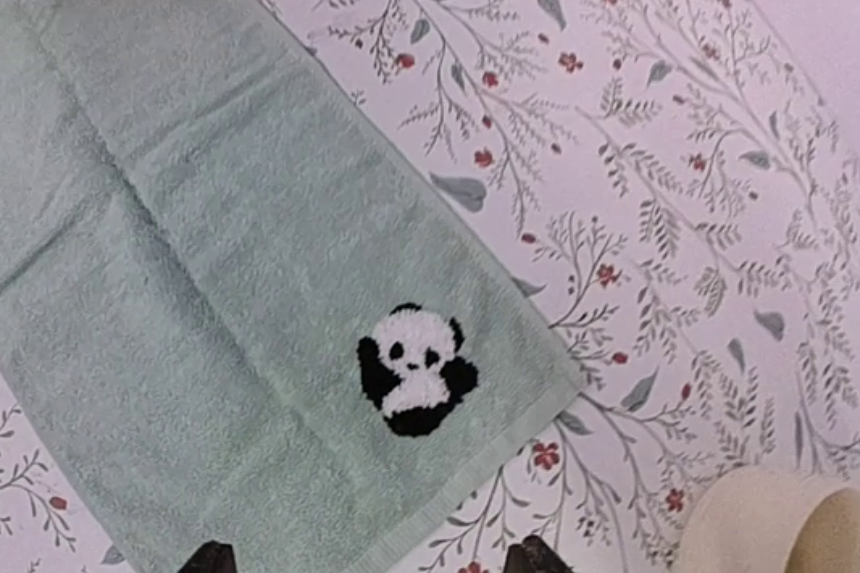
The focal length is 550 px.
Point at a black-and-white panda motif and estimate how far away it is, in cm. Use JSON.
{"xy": [417, 378], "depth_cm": 27.2}
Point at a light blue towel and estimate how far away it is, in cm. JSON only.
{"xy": [258, 341], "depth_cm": 27.4}
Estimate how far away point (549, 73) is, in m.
0.32
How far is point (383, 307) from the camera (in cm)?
28.2
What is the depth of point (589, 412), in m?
0.27
